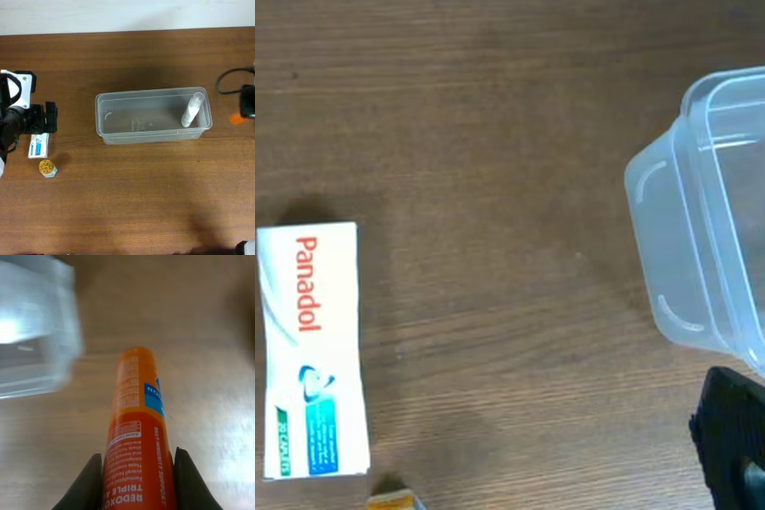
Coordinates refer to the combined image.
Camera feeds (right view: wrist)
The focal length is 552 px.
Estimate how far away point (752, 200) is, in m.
0.33
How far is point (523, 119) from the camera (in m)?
0.34
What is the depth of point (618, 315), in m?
0.32
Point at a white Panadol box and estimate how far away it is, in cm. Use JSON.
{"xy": [311, 349], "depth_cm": 26.6}
